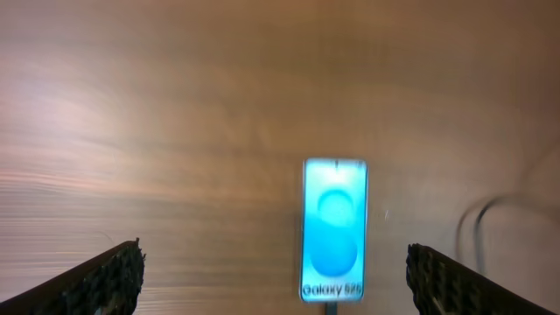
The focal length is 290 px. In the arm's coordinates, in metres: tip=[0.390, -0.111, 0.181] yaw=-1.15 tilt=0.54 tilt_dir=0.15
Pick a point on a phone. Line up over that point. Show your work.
Phone: at (335, 176)
Spot straight below the gripper: (248, 203)
Error right in the picture ~ 0.091 m
Error up in the picture ~ 0.029 m
Picture right, in the arm's axes = (cos(yaw), sin(yaw)) = (cos(-1.15), sin(-1.15)) = (0.408, -0.913)
Picture up, in the arm's axes = (-sin(yaw), cos(yaw)) = (0.913, 0.408)
Move = error right * picture right + error up * picture up = 0.091 * (0.408, -0.913) + 0.029 * (0.913, 0.408) = (0.064, -0.071) m
Goal = tip + move = (0.390, -0.111) + (0.064, -0.071) = (0.454, -0.182) m
Distance to move = sqrt(0.064**2 + (-0.071)**2) = 0.096 m
Lined up to begin with (within 0.02 m)? 0.096 >= 0.02, so no
